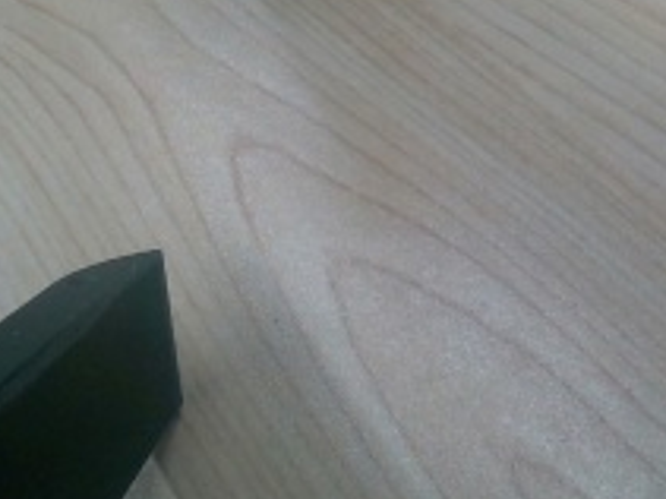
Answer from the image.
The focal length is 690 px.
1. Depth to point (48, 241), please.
9.6 centimetres.
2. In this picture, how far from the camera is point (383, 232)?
8.9 centimetres.
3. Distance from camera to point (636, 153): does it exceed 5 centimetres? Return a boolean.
True
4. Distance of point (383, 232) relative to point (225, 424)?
3.0 centimetres.
